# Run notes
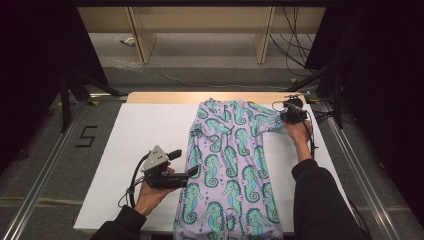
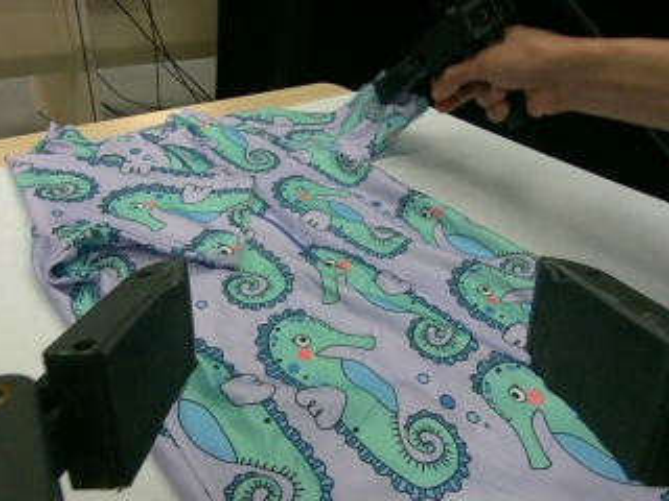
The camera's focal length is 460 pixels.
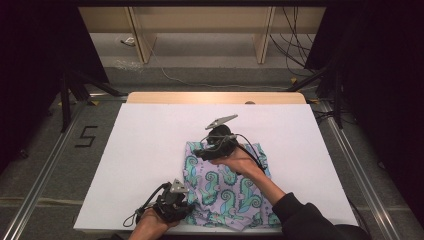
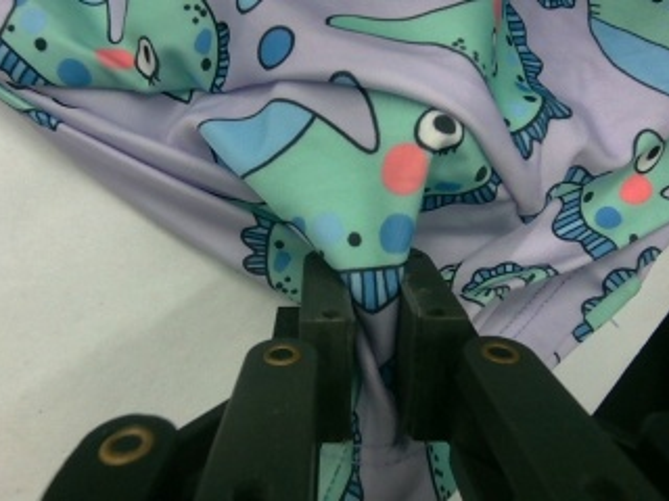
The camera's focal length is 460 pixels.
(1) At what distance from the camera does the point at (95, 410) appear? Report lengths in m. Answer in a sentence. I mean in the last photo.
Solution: It's 0.096 m away.
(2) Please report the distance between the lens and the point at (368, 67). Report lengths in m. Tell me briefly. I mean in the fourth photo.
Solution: 0.081 m.
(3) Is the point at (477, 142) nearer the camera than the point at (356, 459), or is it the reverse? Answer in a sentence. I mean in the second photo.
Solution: The closer one is the point at (356, 459).
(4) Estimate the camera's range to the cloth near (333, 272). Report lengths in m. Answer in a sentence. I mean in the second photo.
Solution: Its depth is about 0.287 m.
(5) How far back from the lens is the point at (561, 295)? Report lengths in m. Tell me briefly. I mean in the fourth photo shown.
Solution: Roughly 0.099 m.
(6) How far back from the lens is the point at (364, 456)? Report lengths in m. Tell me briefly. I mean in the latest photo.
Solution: Estimated at 0.083 m.
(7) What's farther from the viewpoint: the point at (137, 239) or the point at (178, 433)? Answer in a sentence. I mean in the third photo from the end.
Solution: The point at (137, 239) is more distant.
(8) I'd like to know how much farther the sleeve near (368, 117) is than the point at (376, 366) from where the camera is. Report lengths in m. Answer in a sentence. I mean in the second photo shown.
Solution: The sleeve near (368, 117) is farther by 0.229 m.
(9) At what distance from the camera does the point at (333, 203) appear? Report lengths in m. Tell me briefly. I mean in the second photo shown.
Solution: 0.361 m, roughly.
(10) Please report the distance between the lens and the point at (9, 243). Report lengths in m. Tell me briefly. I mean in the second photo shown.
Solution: Depth: 0.271 m.
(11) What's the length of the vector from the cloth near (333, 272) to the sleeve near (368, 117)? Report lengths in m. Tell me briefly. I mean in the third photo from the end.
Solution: Approximately 0.235 m.
